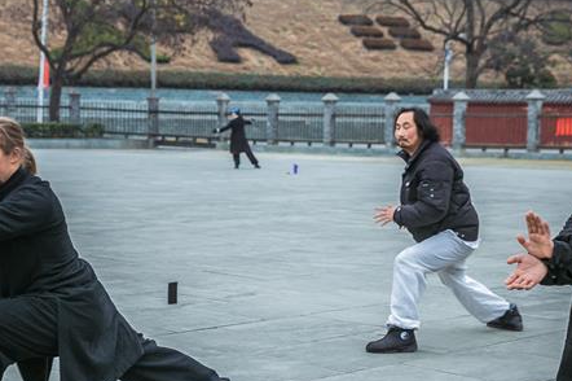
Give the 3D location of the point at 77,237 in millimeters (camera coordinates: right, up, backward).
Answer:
(-2327, -525, -13671)

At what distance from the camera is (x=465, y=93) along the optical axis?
131 ft

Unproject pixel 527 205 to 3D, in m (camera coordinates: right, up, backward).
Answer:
(3.61, -0.23, -18.65)

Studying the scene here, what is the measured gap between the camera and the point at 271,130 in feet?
139

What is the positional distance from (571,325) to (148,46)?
60.5 m

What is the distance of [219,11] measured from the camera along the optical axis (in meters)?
46.8

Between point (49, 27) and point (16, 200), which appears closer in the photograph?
point (16, 200)

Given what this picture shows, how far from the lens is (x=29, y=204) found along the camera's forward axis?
5071 millimetres

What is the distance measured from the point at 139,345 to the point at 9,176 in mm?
973

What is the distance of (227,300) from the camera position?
9.51m

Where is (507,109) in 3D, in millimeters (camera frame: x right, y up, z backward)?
(6932, 2522, -38982)

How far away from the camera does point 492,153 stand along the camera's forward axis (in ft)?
128

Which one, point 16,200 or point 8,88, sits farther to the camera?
point 8,88

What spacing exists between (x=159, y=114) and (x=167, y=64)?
63.0 feet

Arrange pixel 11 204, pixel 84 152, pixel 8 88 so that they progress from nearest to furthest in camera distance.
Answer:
pixel 11 204
pixel 84 152
pixel 8 88

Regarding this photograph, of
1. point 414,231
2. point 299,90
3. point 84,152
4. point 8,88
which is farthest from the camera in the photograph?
point 299,90

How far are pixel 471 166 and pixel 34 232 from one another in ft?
88.6

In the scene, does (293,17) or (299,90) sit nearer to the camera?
(299,90)

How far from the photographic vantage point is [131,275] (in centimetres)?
1070

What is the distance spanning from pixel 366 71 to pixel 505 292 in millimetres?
58123

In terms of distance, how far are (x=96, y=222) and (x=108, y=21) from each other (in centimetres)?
3043

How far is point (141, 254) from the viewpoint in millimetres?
12172

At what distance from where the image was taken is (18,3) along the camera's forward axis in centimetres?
6446
